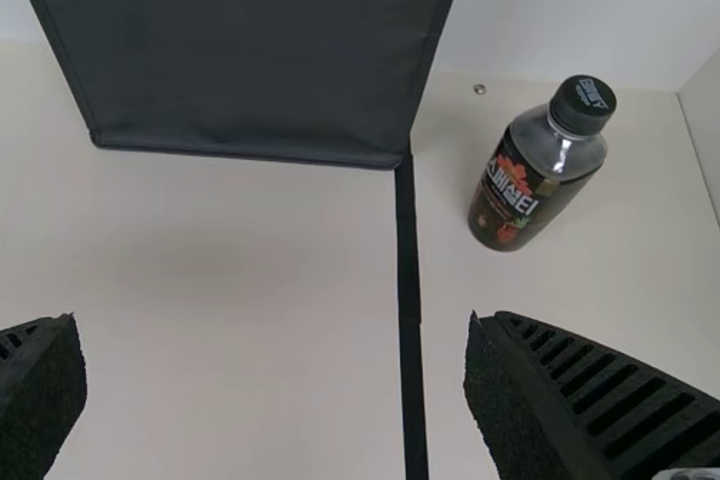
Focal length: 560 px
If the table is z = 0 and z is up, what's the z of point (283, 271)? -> Its height is 0.0 centimeters.
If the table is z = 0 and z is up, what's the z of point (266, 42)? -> Its height is 13.0 centimeters.
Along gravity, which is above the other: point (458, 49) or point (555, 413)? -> It's point (555, 413).
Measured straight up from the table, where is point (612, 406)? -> It's 35.6 centimeters up.
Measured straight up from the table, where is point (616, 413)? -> It's 35.5 centimeters up.
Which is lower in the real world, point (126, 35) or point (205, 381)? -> It's point (205, 381).
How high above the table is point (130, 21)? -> Its height is 13.9 centimeters.
